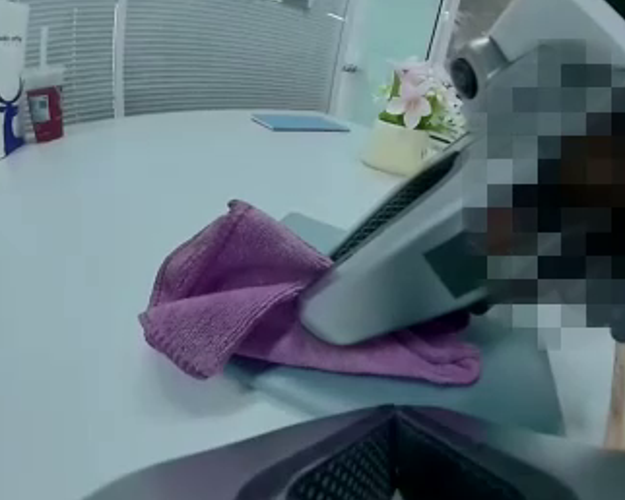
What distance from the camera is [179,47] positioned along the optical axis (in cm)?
109.9

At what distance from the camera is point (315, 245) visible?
0.739 feet

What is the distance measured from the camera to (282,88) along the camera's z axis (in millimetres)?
1458

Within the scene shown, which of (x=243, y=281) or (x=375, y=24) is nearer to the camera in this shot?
(x=243, y=281)

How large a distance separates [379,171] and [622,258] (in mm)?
425

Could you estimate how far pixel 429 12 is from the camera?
173.5 centimetres

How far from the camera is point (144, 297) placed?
0.179 meters

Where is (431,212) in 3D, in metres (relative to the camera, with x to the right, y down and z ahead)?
(0.040, -0.013, 0.093)

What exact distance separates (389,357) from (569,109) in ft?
0.404

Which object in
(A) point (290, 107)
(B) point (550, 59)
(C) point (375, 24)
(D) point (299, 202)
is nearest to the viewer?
(B) point (550, 59)

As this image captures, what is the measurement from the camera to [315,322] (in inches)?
4.78

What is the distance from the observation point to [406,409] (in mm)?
84

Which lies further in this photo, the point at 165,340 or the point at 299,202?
the point at 299,202

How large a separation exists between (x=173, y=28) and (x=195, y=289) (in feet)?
4.583

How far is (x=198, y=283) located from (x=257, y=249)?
0.034m

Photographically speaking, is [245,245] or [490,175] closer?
[490,175]

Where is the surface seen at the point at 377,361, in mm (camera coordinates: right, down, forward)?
(29, 53, 130)

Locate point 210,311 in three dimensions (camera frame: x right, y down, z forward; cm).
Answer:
(-4.6, 2.6, 13.1)

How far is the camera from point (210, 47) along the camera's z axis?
1.167 meters

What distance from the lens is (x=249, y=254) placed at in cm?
13.4

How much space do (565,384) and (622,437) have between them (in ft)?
4.724

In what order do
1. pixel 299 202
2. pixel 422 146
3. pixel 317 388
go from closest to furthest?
pixel 317 388, pixel 299 202, pixel 422 146

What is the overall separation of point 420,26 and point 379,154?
2122 millimetres
